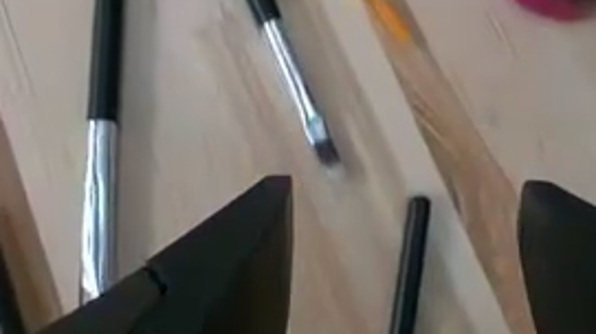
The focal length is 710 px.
<question>I want to know how far the point at <423, 84> is from the camera.
1) 112 mm 2) 170 mm</question>
<answer>2) 170 mm</answer>
<question>Estimate how far the point at <388, 62> lies from the point at <95, 25> in the physical scene.
1) 18 mm 2) 69 mm 3) 137 mm 4) 35 mm</question>
<answer>2) 69 mm</answer>
<question>So how far away from us is the point at <95, 25> in this picture?
1) 352 mm 2) 744 mm 3) 166 mm</question>
<answer>3) 166 mm</answer>
<question>Find the depth of the point at <31, 231>.
1) 720 mm 2) 264 mm 3) 436 mm 4) 160 mm</question>
<answer>4) 160 mm</answer>
